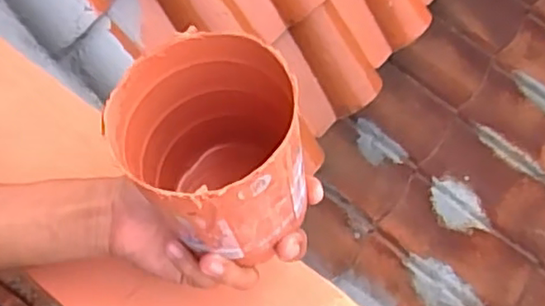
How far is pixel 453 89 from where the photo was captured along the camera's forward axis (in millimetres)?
1736

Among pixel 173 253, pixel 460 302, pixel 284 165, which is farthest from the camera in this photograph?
pixel 460 302

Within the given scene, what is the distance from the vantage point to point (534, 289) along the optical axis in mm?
1654

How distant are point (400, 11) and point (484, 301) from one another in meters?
0.760

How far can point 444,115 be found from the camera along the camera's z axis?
171.9cm

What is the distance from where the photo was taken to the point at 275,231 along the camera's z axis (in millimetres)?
351

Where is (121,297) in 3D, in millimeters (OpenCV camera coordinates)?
(-109, 104, 452)

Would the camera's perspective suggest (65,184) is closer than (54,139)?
Yes

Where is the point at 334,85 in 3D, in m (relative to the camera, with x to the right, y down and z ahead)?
(0.125, -0.136, 1.281)

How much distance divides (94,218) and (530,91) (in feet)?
5.310

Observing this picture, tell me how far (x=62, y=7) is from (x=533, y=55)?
1354 mm

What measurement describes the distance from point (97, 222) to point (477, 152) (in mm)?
1448

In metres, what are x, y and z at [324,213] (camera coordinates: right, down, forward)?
(0.130, 0.153, 1.611)

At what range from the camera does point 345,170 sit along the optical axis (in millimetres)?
1633

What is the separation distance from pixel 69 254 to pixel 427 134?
1401 millimetres

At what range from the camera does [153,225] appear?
40.8 centimetres

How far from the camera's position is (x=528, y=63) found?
1.812 m

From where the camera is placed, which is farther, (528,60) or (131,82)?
(528,60)

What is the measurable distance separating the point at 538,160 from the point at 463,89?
273mm

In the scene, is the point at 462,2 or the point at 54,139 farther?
the point at 462,2

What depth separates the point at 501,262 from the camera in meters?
1.626

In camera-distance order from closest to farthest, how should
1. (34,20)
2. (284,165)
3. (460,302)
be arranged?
(284,165), (34,20), (460,302)

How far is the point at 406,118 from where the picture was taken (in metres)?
1.702
